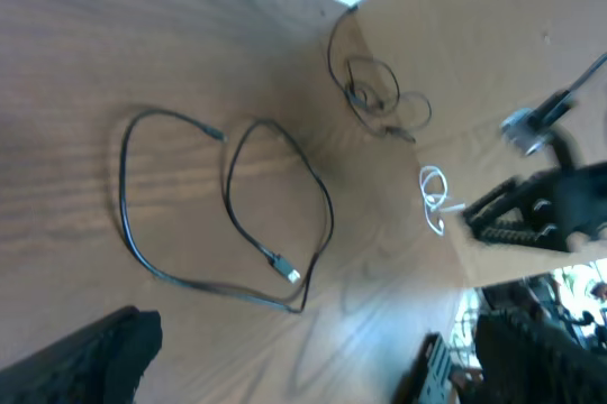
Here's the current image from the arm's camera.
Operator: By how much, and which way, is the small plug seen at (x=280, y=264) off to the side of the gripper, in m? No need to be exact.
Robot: 0.05 m left, approximately.
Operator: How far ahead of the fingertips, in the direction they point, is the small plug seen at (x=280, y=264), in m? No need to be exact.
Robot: 0.28 m.
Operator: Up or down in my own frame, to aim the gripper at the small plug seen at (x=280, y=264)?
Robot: You'd move down.
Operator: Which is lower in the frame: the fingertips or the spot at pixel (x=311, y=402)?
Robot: In the frame, the spot at pixel (x=311, y=402) appears lower than the fingertips.
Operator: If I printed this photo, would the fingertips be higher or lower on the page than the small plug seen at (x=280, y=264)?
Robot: The fingertips are lower in the photo.
